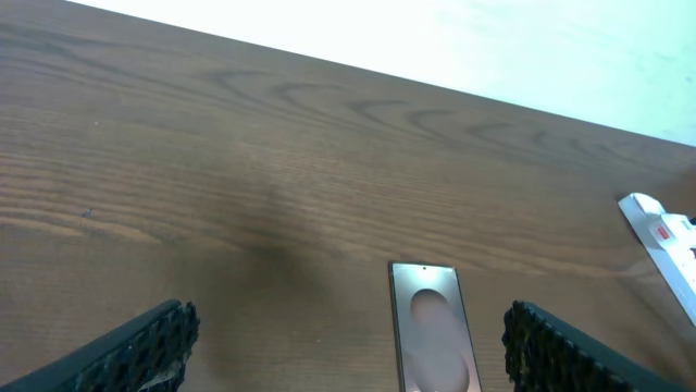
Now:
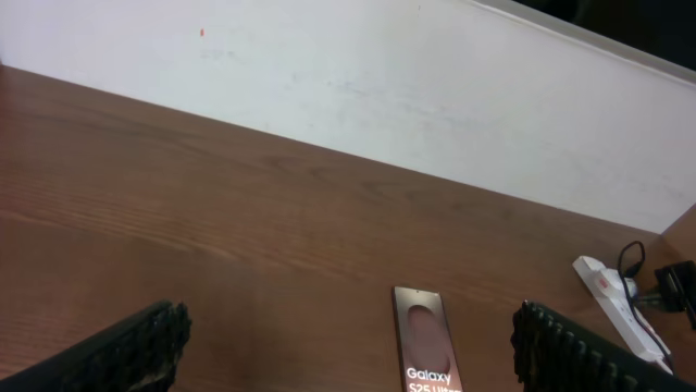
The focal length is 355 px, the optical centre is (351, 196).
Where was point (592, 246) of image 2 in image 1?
[639, 175]
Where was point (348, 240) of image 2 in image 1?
[328, 194]
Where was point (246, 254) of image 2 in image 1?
[173, 232]
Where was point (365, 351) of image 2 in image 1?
[351, 369]
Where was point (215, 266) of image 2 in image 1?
[123, 257]
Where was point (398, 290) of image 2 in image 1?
[397, 268]
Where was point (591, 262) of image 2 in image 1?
[645, 203]
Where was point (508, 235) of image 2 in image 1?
[540, 168]
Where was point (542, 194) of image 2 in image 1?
[582, 108]
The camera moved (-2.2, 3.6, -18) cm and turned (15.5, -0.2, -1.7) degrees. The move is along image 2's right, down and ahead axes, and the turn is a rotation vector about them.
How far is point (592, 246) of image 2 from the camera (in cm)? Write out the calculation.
In image 1: (639, 175)
Lens distortion: small
Without the rotation = (639, 175) rotated by (-15.5, 0.2, 1.7) degrees = (647, 281)
Parallax in x = 647 - 592 = 55 px
Pixels from centre = 647 - 351 = 296 px
Depth = (focal length · move right - pixels from centre · move ahead) / parallax = (355 · (-2.2) - 296 · (-18)) / 55 = (-781 - (-5328)) / 55 = 4547 / 55 = 82.7 cm
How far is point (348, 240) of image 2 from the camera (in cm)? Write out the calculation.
In image 1: (328, 194)
Lens distortion: small
Without the rotation = (328, 194) rotated by (-15.5, 0.2, 1.7) degrees = (327, 292)
Parallax in y = 292 - 240 = 52 px
Pixels from centre = 292 - 196 = 96 px
Depth = (focal length · move down - pixels from centre · move ahead) / parallax = (355 · 3.6 - 96 · (-18)) / 52 = (1278 - (-1728)) / 52 = 3006 / 52 = 57.8 cm
